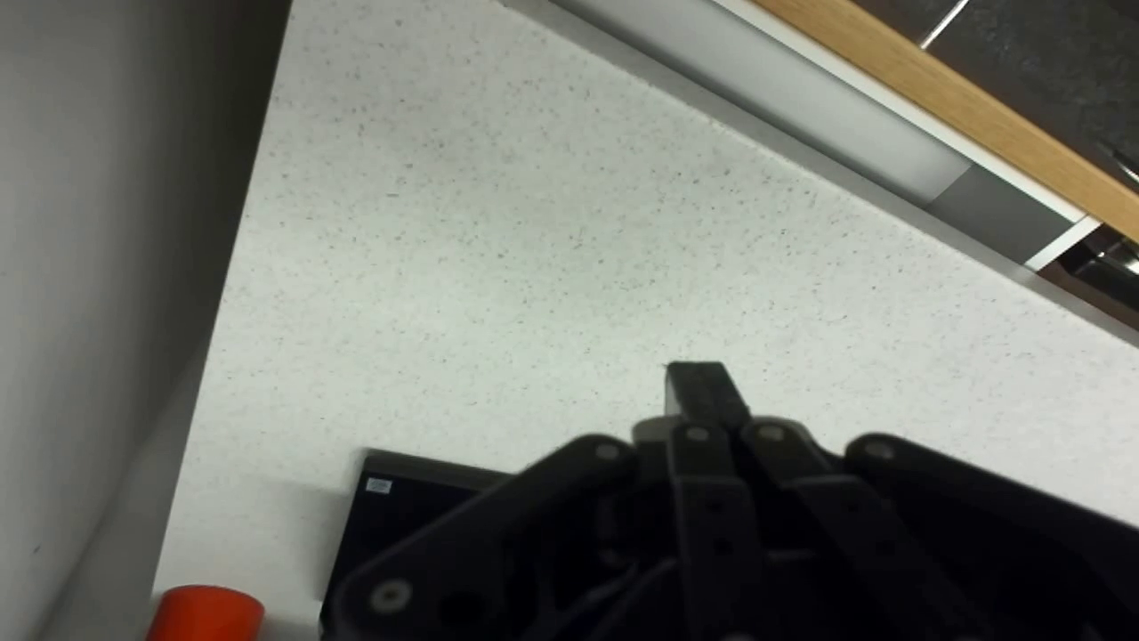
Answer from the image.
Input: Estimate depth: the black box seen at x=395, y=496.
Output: 40.2 centimetres
